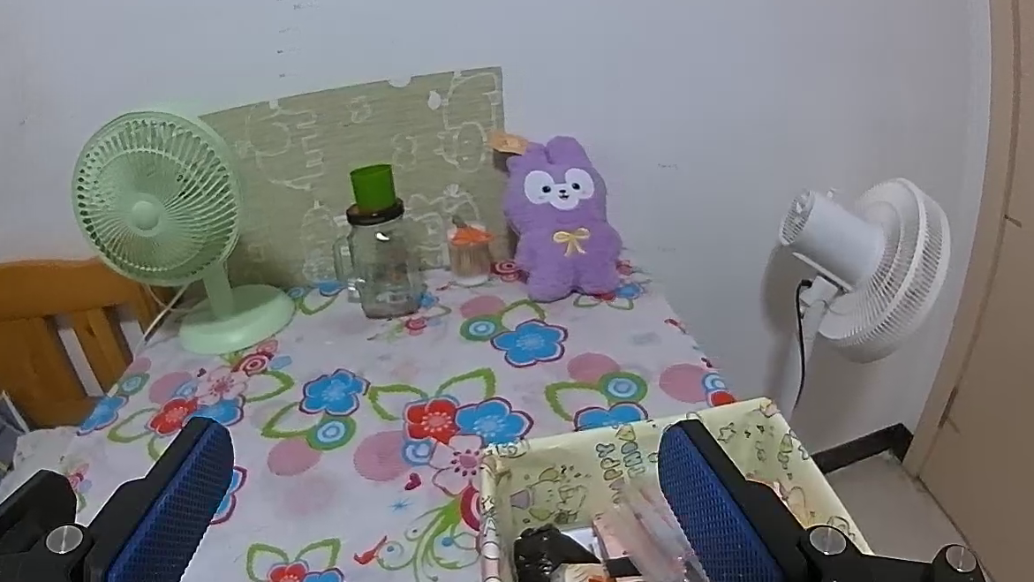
> If I want to set a napkin beside the purple plush on the side away from the white floor fan, which side of the purple plush is that in the image, left or right?
Left
> If a scanner bar swept this photo starting at its right side, which would it pass over sooner, the white floor fan or the purple plush?
The white floor fan
